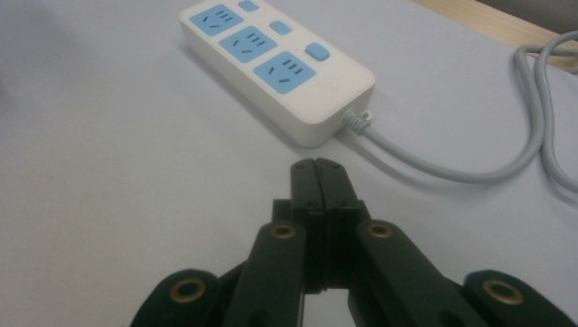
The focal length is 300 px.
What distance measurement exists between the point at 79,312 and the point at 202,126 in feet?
0.441

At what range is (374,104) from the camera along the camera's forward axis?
0.239m

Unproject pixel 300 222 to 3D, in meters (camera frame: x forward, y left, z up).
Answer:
(0.082, -0.003, -0.016)

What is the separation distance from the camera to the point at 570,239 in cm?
18.3

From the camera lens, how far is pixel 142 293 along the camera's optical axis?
163 millimetres

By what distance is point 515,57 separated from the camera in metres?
0.268

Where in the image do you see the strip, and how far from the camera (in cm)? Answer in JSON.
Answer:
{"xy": [276, 64], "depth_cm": 21.6}

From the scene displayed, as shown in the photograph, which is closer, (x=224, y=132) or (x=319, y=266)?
(x=319, y=266)

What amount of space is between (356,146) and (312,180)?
124mm

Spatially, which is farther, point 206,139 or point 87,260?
point 206,139

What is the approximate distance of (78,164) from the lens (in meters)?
0.203

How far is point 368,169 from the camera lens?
205 millimetres

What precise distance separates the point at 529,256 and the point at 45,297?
0.277 meters

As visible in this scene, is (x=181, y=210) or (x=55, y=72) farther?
(x=55, y=72)

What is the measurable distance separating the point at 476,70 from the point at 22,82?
38.6 centimetres

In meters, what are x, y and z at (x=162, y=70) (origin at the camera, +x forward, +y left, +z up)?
(0.253, 0.108, 0.080)

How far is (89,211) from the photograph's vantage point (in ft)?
0.608

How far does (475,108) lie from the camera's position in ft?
0.784
